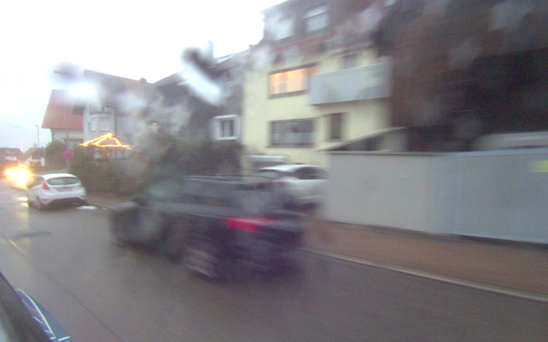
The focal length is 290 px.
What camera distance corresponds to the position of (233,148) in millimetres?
15705

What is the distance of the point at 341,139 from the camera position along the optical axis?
1156cm

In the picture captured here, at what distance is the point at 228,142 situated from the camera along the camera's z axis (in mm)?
17201

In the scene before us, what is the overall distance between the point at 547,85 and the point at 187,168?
1313 cm

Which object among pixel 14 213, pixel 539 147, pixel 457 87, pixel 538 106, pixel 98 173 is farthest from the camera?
pixel 98 173

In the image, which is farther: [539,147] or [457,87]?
[457,87]

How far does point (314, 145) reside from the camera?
1390 cm

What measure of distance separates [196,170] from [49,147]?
32.3 m

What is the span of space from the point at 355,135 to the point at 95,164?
15.3 metres

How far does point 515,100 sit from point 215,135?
46.8 feet

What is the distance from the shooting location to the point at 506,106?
9.39m

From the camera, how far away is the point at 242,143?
16598 millimetres

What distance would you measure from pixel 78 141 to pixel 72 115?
4881 millimetres

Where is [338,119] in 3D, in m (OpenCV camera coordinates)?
(2.55, -1.97, 11.42)

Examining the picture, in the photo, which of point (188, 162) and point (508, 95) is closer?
point (508, 95)

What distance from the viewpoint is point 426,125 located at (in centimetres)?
626

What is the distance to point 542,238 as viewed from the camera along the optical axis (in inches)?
198

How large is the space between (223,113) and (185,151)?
5.18m

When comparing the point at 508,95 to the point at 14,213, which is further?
the point at 14,213

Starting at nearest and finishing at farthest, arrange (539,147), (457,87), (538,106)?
(539,147) < (457,87) < (538,106)

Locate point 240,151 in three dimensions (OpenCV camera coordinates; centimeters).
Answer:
(-186, -109, 1620)

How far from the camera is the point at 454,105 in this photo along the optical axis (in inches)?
232

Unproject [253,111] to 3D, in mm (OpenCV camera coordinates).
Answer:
(-1140, -3189, 16041)
